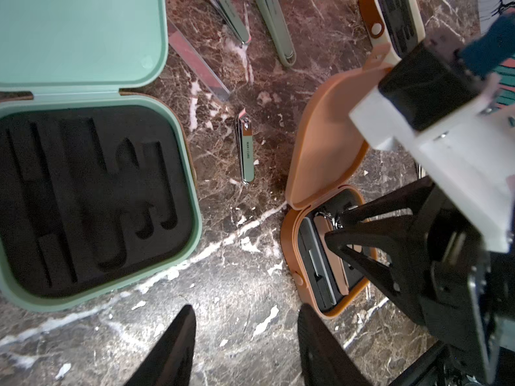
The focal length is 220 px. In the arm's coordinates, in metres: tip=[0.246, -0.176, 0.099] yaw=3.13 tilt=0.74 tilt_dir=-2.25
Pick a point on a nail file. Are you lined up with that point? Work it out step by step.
Nail file: pixel (179, 43)
Going straight down, the gripper lands at: (189, 270)
Offset right in the picture ≈ -0.013 m
Offset up in the picture ≈ 0.166 m
Picture right, in the arm's axes = (cos(yaw), sin(yaw)) = (cos(3.13), sin(3.13)) = (-1.000, 0.012)
Picture up, in the arm's axes = (-sin(yaw), cos(yaw)) = (-0.012, -1.000)
Move = offset right · picture right + offset up · picture up = -0.013 · (-1.000, 0.012) + 0.166 · (-0.012, -1.000) = (0.011, -0.166) m
Target = tip + move = (0.246, -0.176) + (0.011, -0.166) = (0.257, -0.342) m
Length of the move = √(0.011² + (-0.166)²) = 0.166 m
Lined up (within 0.02 m)? 0.166 ≥ 0.02, so no
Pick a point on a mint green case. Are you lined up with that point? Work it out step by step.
Mint green case: pixel (74, 49)
Going straight down, the gripper lands at: (189, 270)
Offset right in the picture ≈ -0.074 m
Offset up in the picture ≈ 0.123 m
Picture right, in the arm's axes = (cos(yaw), sin(yaw)) = (cos(3.13), sin(3.13)) = (-1.000, 0.012)
Picture up, in the arm's axes = (-sin(yaw), cos(yaw)) = (-0.012, -1.000)
Move = offset right · picture right + offset up · picture up = -0.074 · (-1.000, 0.012) + 0.123 · (-0.012, -1.000) = (0.073, -0.124) m
Target = tip + move = (0.246, -0.176) + (0.073, -0.124) = (0.319, -0.300) m
Length of the move = √(0.073² + (-0.124)²) = 0.144 m
Lined up (within 0.02 m)? 0.144 ≥ 0.02, so no
